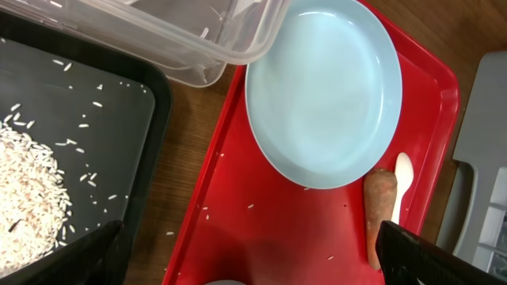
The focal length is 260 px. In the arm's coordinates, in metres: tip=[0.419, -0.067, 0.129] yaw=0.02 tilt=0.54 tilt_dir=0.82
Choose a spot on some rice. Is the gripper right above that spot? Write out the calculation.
Rice: at (23, 190)
Going straight down, the gripper lands at: (190, 170)
Offset right in the picture ≈ -0.116 m
Offset up in the picture ≈ -0.007 m
Picture right, in the arm's axes = (cos(yaw), sin(yaw)) = (cos(0.02), sin(0.02)) = (1.000, 0.020)
Picture up, in the arm's axes = (-sin(yaw), cos(yaw)) = (-0.020, 1.000)
Move = offset right × picture right + offset up × picture up = -0.116 × (1.000, 0.020) + (-0.007) × (-0.020, 1.000) = (-0.116, -0.009) m
Goal = tip + move = (0.419, -0.067) + (-0.116, -0.009) = (0.303, -0.076) m
Distance to move = √((-0.116)² + (-0.009)²) = 0.116 m
Lined up (within 0.02 m)? 0.116 ≥ 0.02, so no
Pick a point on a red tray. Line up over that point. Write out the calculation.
Red tray: at (237, 222)
Going straight down, the gripper lands at: (190, 170)
Offset right in the picture ≈ 0.042 m
Offset up in the picture ≈ -0.052 m
Picture right, in the arm's axes = (cos(yaw), sin(yaw)) = (cos(0.02), sin(0.02)) = (1.000, 0.020)
Picture up, in the arm's axes = (-sin(yaw), cos(yaw)) = (-0.020, 1.000)
Move = offset right × picture right + offset up × picture up = 0.042 × (1.000, 0.020) + (-0.052) × (-0.020, 1.000) = (0.043, -0.051) m
Goal = tip + move = (0.419, -0.067) + (0.043, -0.051) = (0.462, -0.118) m
Distance to move = √(0.043² + (-0.051)²) = 0.067 m
Lined up to begin with (within 0.02 m)? 0.067 ≥ 0.02, so no
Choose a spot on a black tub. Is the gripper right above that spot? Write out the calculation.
Black tub: at (94, 103)
Going straight down, the gripper lands at: (190, 170)
Offset right in the picture ≈ -0.071 m
Offset up in the picture ≈ 0.055 m
Picture right, in the arm's axes = (cos(yaw), sin(yaw)) = (cos(0.02), sin(0.02)) = (1.000, 0.020)
Picture up, in the arm's axes = (-sin(yaw), cos(yaw)) = (-0.020, 1.000)
Move = offset right × picture right + offset up × picture up = -0.071 × (1.000, 0.020) + 0.055 × (-0.020, 1.000) = (-0.072, 0.054) m
Goal = tip + move = (0.419, -0.067) + (-0.072, 0.054) = (0.347, -0.013) m
Distance to move = √((-0.072)² + 0.054²) = 0.090 m
Lined up (within 0.02 m)? 0.090 ≥ 0.02, so no
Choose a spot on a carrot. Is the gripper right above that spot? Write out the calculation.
Carrot: at (380, 214)
Going straight down, the gripper lands at: (190, 170)
Offset right in the picture ≈ 0.200 m
Offset up in the picture ≈ -0.057 m
Picture right, in the arm's axes = (cos(yaw), sin(yaw)) = (cos(0.02), sin(0.02)) = (1.000, 0.020)
Picture up, in the arm's axes = (-sin(yaw), cos(yaw)) = (-0.020, 1.000)
Move = offset right × picture right + offset up × picture up = 0.200 × (1.000, 0.020) + (-0.057) × (-0.020, 1.000) = (0.201, -0.053) m
Goal = tip + move = (0.419, -0.067) + (0.201, -0.053) = (0.620, -0.120) m
Distance to move = √(0.201² + (-0.053)²) = 0.208 m
Lined up (within 0.02 m)? 0.208 ≥ 0.02, so no
